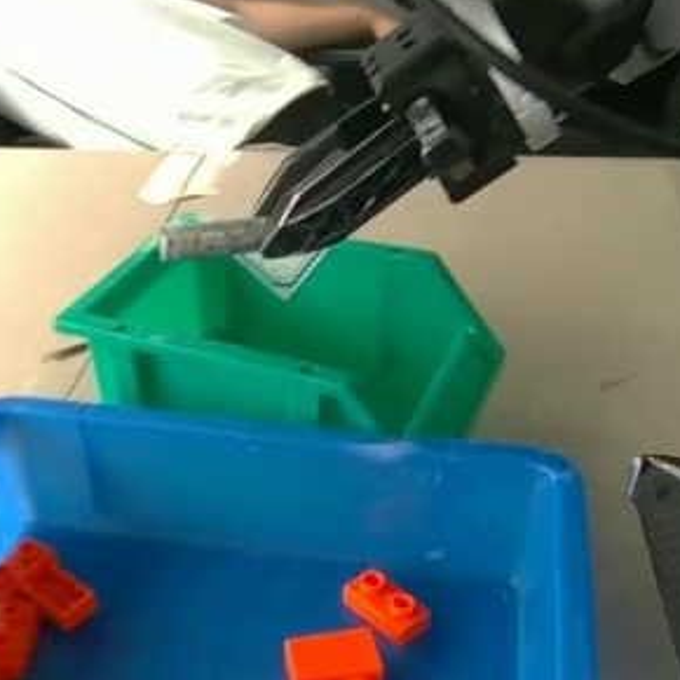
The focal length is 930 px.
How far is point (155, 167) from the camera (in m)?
0.712
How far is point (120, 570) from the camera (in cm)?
36.3
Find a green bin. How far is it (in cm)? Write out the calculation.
Position in the image: (378, 345)
Edge pixels: (71, 305), (502, 351)
Apparent size = √((502 - 71)² + (351 - 305)²) = 433 px
Real size ≈ 18.9 cm
Distance = focal length · real size / apparent size = 930 · 18.9 / 433 = 40.6 cm
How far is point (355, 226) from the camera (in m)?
0.339
